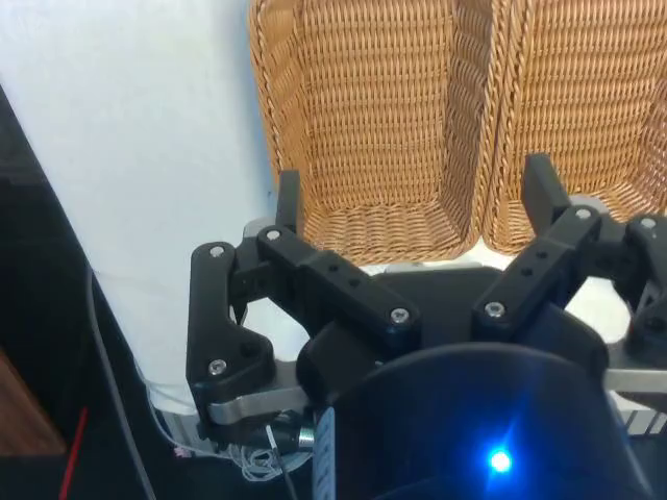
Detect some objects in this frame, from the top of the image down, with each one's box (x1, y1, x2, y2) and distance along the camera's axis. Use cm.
- brown wicker basket: [249, 0, 507, 264]; 59.4 cm
- brown wicker basket: [483, 0, 667, 253]; 57.2 cm

